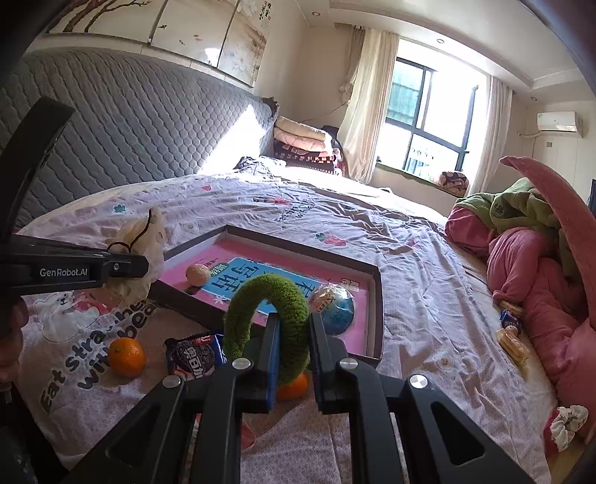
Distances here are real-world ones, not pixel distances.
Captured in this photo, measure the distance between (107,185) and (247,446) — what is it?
83.9cm

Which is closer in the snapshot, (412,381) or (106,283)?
(412,381)

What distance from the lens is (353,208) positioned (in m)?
0.79

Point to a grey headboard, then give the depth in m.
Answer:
(123,130), 0.540 m

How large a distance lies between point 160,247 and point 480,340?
1.461 feet

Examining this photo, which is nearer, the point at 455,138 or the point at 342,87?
the point at 342,87

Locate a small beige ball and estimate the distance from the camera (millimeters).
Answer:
(198, 274), 276 millimeters

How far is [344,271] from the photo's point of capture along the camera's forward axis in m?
0.39

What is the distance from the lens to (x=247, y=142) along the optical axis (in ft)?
4.56

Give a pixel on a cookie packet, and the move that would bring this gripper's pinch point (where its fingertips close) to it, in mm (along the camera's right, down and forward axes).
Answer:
(196, 354), offset (-88, 45, 45)

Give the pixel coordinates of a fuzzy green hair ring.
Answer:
[269,295]

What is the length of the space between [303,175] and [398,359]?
1265 mm

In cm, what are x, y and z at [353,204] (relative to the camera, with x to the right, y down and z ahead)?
(23.5, -22.9, 88.9)

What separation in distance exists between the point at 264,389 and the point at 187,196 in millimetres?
667

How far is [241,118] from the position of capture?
1252 mm

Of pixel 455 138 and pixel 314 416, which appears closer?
pixel 314 416

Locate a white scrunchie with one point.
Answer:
(566,424)

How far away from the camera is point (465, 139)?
243.7 cm

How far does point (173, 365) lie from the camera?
16.3 cm

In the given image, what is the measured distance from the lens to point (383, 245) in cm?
56.6

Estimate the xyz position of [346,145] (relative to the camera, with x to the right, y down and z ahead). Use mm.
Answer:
(590, -1335, 2355)

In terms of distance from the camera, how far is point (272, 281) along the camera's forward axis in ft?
0.44
